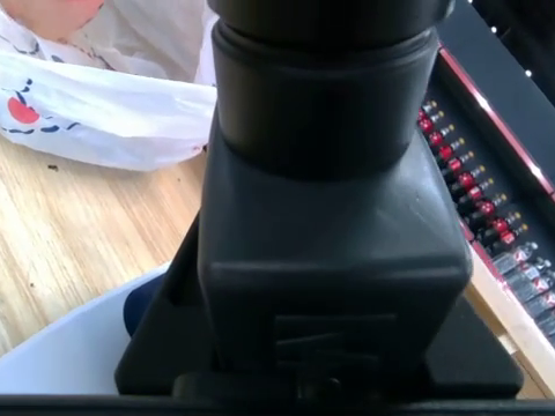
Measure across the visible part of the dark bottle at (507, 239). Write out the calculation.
Physical size ≈ 22.1 cm
Opposite edges: (489, 255), (525, 224)
Size in the image = √((525 − 489)² + (255 − 224)²) = 48 px
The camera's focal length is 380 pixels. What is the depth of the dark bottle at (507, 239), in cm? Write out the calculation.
Depth = focal length × physical size / size in the image = 380 × 22.1 / 48 = 175.0 cm
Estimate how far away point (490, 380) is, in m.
0.066
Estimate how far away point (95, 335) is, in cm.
9.9
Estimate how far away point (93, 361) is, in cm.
9.6
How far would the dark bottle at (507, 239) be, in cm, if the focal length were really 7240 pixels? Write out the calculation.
Depth = focal length × physical size / size in the image = 7240 × 22.1 / 48 = 3333.4 cm
